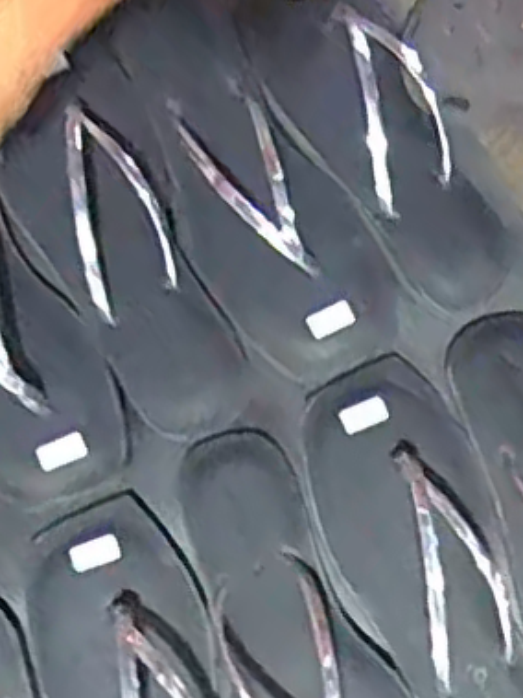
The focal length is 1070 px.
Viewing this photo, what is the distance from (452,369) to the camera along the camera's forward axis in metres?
0.590

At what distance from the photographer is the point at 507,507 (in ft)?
1.853

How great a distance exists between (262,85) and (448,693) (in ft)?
1.164

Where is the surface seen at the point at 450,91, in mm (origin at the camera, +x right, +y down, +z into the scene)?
(107, -145, 606)

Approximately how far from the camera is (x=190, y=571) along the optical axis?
22.25 inches

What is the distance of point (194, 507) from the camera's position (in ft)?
1.897

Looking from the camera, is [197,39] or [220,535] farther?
[197,39]

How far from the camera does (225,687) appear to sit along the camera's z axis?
535 mm

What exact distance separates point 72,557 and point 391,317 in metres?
0.215

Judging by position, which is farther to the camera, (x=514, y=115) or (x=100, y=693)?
(x=514, y=115)

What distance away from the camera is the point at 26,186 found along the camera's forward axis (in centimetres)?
61.1

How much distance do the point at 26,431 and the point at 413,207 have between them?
24.6cm

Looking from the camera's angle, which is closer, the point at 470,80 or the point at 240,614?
the point at 240,614

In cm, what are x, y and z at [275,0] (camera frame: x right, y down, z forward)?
(0.9, -20.4, 64.3)

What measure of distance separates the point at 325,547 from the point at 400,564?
0.136ft

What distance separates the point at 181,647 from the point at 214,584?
0.037 m

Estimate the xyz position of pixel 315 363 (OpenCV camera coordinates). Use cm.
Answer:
(3.1, 0.8, 59.6)

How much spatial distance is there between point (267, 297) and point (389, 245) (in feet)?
0.244

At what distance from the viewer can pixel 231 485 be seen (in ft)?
1.903

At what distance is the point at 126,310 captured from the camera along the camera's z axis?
59.4 cm

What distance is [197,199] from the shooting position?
613 mm
